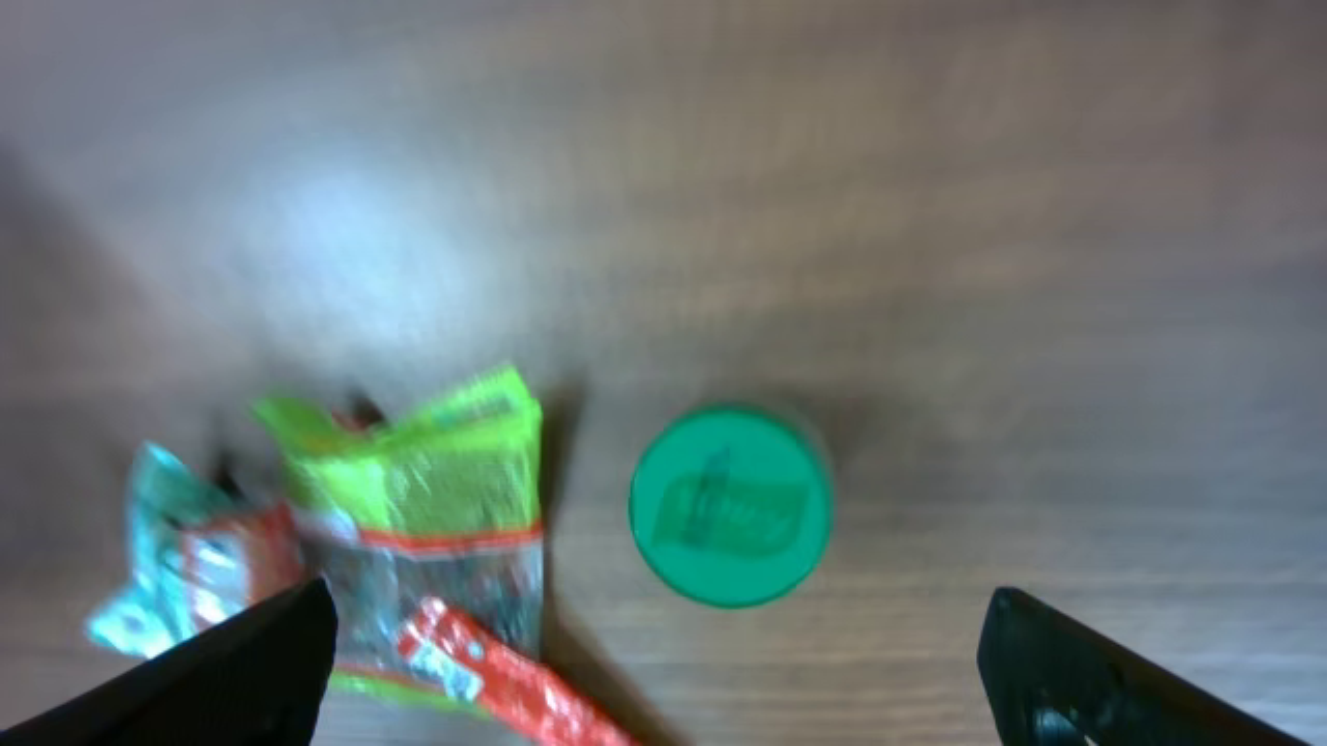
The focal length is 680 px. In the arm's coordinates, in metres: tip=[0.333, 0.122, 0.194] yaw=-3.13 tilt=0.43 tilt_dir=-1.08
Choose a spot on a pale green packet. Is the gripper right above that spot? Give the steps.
Pale green packet: pixel (411, 488)
Where the gripper would land: (737, 463)
Offset right in the picture ≈ -0.144 m
Offset up in the picture ≈ -0.026 m
Picture right, in the arm's axes = (cos(yaw), sin(yaw)) = (cos(-3.13), sin(-3.13)) = (-1.000, -0.012)
Picture up, in the arm's axes = (-sin(yaw), cos(yaw)) = (0.012, -1.000)
Move = offset right * picture right + offset up * picture up = -0.144 * (-1.000, -0.012) + (-0.026) * (0.012, -1.000) = (0.144, 0.028) m
Target = tip + move = (0.333, 0.122) + (0.144, 0.028) = (0.477, 0.150) m
Length of the move = sqrt(0.144^2 + 0.028^2) = 0.147 m
Lined up (within 0.02 m)? 0.147 >= 0.02, so no
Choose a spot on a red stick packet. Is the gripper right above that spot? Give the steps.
Red stick packet: pixel (453, 653)
Where the gripper would land: (737, 463)
Offset right in the picture ≈ -0.128 m
Offset up in the picture ≈ -0.101 m
Picture right, in the arm's axes = (cos(yaw), sin(yaw)) = (cos(-3.13), sin(-3.13)) = (-1.000, -0.012)
Picture up, in the arm's axes = (-sin(yaw), cos(yaw)) = (0.012, -1.000)
Move = offset right * picture right + offset up * picture up = -0.128 * (-1.000, -0.012) + (-0.101) * (0.012, -1.000) = (0.127, 0.103) m
Target = tip + move = (0.333, 0.122) + (0.127, 0.103) = (0.460, 0.225) m
Length of the move = sqrt(0.127^2 + 0.103^2) = 0.164 m
Lined up (within 0.02 m)? 0.164 >= 0.02, so no
